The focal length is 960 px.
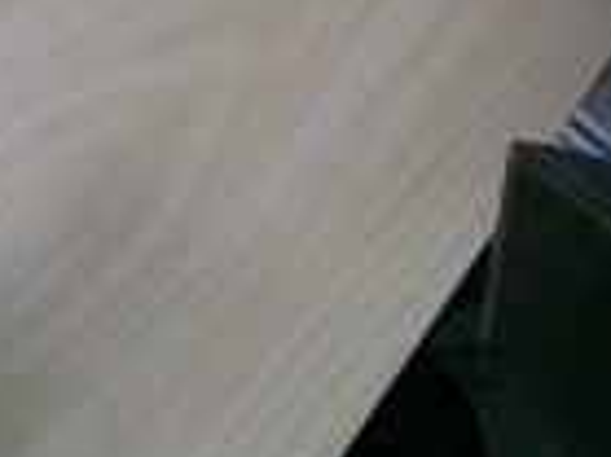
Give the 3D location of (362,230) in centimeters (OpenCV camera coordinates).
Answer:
(1.0, 0.0, 19.1)

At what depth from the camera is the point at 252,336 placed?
0.167 meters

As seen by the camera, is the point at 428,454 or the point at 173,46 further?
the point at 428,454

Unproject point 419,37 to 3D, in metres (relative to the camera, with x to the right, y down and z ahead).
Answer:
(0.025, -0.044, 0.227)

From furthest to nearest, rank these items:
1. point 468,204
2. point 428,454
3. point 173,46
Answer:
point 428,454 → point 468,204 → point 173,46

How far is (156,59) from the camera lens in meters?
0.183

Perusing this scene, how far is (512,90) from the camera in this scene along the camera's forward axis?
9.24 inches

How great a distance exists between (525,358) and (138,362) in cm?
7.2

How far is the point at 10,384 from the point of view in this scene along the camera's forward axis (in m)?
0.140

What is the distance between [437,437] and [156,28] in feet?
0.480

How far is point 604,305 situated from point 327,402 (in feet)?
0.288

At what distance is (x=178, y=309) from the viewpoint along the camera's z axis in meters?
0.161

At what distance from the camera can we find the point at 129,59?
17.9cm

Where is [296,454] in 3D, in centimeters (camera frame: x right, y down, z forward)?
(-0.2, 3.6, 16.2)

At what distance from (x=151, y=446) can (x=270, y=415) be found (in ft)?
0.074

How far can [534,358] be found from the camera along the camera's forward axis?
0.319ft

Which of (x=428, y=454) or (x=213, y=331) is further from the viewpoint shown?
(x=428, y=454)

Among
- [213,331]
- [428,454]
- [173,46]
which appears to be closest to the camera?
[213,331]

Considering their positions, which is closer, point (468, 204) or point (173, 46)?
point (173, 46)

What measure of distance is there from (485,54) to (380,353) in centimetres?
8.9

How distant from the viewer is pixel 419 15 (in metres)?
0.230

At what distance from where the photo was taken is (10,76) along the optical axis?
163 millimetres
